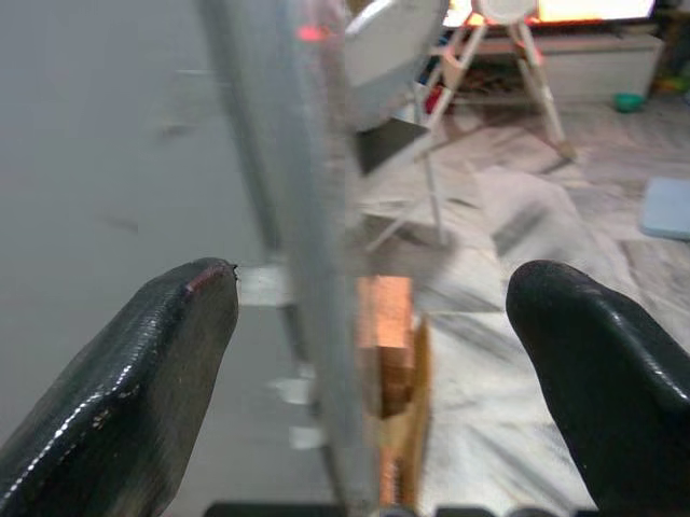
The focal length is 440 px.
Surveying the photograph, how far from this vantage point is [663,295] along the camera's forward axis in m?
1.121

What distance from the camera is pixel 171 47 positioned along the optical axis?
0.664 ft

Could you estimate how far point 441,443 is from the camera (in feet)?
2.844

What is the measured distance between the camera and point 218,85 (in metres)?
0.215

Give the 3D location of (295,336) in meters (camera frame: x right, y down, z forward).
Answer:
(-0.040, 0.058, 0.334)

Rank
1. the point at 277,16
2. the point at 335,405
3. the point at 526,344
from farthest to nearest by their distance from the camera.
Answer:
the point at 335,405, the point at 277,16, the point at 526,344

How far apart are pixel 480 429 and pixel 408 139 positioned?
2.202 ft

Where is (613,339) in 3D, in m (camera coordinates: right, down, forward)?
(0.042, 0.013, 0.069)

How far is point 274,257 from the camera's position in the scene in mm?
286

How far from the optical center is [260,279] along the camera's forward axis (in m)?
0.296

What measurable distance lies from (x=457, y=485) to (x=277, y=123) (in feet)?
2.606

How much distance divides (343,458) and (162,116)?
1.217 feet

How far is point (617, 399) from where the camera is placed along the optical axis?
6.8 cm

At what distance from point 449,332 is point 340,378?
0.742 m

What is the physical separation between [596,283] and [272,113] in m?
0.187

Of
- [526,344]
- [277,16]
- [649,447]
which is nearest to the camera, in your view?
[649,447]

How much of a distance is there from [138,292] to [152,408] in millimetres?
22

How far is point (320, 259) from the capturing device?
29.0 centimetres

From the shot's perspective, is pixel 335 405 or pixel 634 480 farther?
pixel 335 405

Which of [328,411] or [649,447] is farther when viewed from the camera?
[328,411]

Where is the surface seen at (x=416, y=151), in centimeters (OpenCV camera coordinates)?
(16.8, -26.6, 107.5)

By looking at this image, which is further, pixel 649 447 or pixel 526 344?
pixel 526 344

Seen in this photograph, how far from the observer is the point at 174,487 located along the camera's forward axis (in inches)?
2.85
